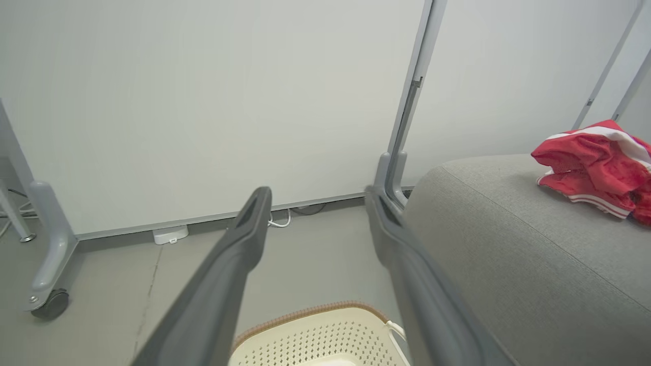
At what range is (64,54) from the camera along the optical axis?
453 millimetres

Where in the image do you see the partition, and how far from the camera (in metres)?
(203, 102), 0.595 metres

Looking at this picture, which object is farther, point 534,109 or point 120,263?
point 534,109

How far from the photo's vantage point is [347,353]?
1.648ft

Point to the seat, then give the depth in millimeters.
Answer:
[533,265], 396 millimeters

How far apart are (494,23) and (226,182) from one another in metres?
0.99

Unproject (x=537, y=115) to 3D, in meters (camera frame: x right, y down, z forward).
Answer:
(0.982, -0.278, 1.106)

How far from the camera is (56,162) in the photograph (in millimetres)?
534

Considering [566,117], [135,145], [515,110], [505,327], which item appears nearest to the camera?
[505,327]

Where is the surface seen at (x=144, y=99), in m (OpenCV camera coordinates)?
(-0.406, -0.170, 0.545)

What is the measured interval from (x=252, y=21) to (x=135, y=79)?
28.4 cm

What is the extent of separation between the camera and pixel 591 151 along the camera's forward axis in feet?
1.33

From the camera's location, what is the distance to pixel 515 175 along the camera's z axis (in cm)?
54.5

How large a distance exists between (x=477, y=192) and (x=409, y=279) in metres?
0.55

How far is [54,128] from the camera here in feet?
1.65

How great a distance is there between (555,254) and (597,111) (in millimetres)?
1320

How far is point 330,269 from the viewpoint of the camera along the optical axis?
28.48 inches

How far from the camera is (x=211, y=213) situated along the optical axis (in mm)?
752

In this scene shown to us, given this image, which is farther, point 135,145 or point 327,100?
point 327,100
